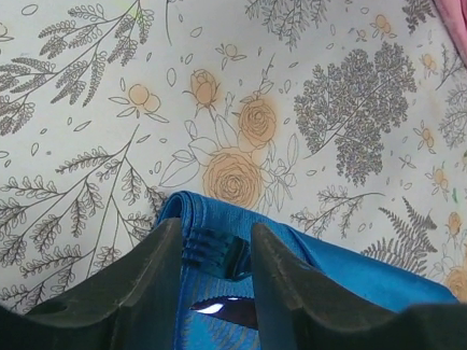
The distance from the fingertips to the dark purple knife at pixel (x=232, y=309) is ten centimetres.
